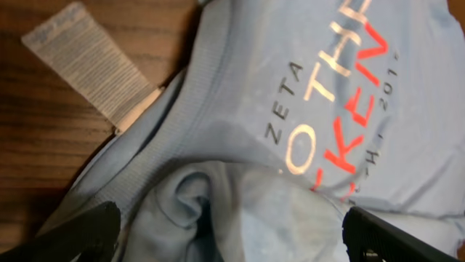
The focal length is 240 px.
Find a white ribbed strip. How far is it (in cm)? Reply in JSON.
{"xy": [88, 62], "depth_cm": 10.3}
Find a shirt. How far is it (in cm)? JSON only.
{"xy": [240, 94], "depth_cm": 14.8}
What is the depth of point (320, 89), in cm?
18.8
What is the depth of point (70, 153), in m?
0.104
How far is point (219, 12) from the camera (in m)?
0.133
